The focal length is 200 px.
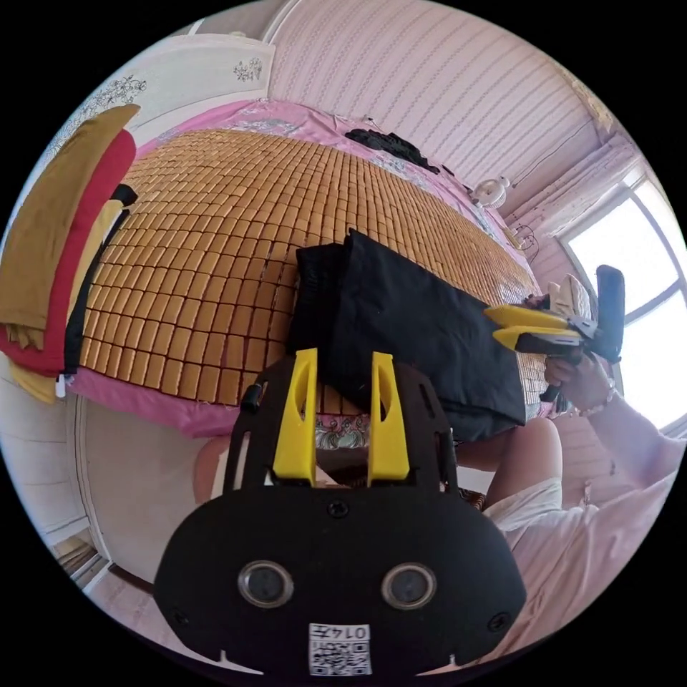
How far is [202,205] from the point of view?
32.5cm

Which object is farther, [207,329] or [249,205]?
[249,205]

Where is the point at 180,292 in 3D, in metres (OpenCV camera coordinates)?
(-0.282, -0.100, 0.265)

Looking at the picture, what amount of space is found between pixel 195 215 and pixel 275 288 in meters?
0.289

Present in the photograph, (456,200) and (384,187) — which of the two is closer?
(384,187)

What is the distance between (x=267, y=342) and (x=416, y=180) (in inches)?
47.24

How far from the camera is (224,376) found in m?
0.259

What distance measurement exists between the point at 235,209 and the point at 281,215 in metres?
0.112

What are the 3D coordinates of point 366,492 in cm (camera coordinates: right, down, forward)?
(0.6, 4.1, 5.0)

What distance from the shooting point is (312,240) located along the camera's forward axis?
1.283ft

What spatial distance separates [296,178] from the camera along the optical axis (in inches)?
18.23

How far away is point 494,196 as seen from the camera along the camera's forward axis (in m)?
1.052

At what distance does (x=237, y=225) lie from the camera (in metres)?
0.340

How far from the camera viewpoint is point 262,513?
4.3 cm

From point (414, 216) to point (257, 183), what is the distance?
550mm

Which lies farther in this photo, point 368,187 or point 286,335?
point 368,187

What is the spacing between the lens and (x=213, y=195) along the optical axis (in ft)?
1.125
